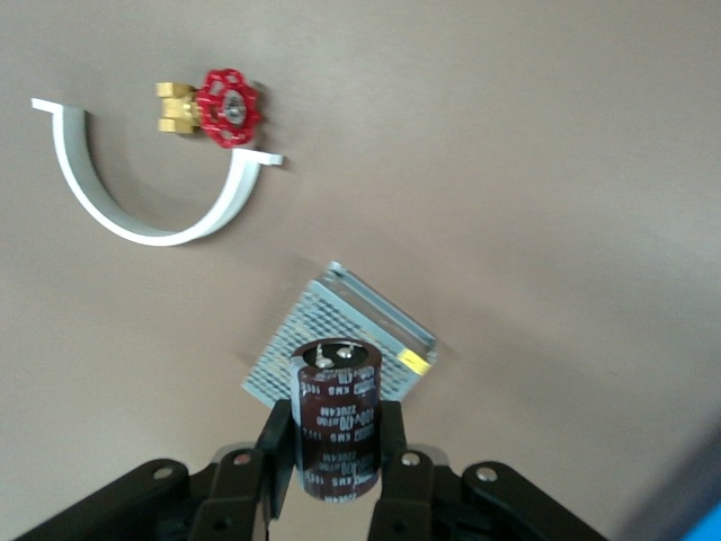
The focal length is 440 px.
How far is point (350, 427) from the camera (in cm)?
13.3
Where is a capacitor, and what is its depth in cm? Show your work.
Pixel: (335, 389)
Edges: (335, 338), (335, 502)
Size in the image = 502 - 338 = 164 px
Actual size ≈ 5.2 cm
Distance = focal length · actual size / size in the image = 440 · 5.2 / 164 = 14.0 cm
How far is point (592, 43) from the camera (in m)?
0.264
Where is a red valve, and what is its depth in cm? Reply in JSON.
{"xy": [229, 106], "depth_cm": 28.7}
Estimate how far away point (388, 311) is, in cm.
32.7
